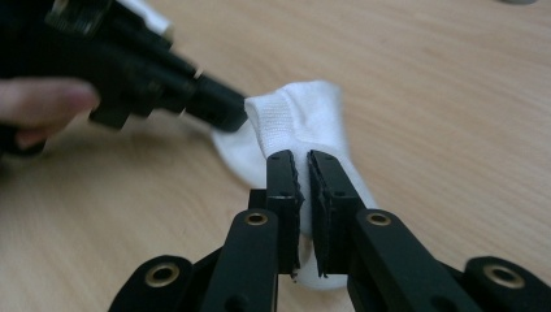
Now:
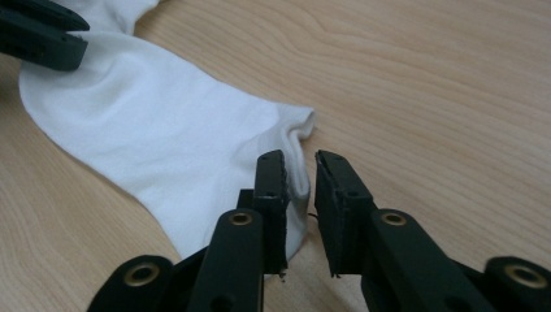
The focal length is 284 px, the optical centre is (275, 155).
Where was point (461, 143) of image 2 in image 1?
[366, 173]
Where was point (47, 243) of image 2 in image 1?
[45, 238]
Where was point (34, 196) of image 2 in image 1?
[39, 203]
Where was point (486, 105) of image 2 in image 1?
[389, 146]
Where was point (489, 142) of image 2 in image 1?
[386, 173]
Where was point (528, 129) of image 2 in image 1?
[415, 164]
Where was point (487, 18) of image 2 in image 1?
[402, 81]
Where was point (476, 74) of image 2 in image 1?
[386, 122]
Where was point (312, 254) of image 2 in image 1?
hidden
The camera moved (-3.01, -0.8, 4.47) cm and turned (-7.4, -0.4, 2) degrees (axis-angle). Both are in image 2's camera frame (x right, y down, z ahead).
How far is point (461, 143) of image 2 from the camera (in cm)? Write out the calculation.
Match in image 1: (366, 173)
Lens distortion: small
Corrected for the turn = (366, 173) rotated by (7.4, 0.4, -2) degrees = (368, 133)
Shift in x = 368 - 461 = -93 px
Pixels from centre = 368 - 275 = 93 px
Depth = (focal length · move right - pixels from centre · move ahead) / shift = (284 · (-3.01) - 93 · 4.47) / (-93) = (-854.84 - 415.71) / (-93) = -1270.55 / (-93) = 13.7 cm
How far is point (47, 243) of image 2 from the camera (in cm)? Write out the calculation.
Match in image 1: (45, 238)
Lens distortion: small
Corrected for the turn = (45, 238) rotated by (7.4, 0.4, -2) degrees = (57, 207)
Shift in y = 207 - 243 = -36 px
Pixels from centre = 207 - 155 = 52 px
Depth = (focal length · move down - pixels from centre · move ahead) / shift = (284 · (-0.8) - 52 · 4.47) / (-36) = (-227.2 - 232.44) / (-36) = -459.64 / (-36) = 12.8 cm
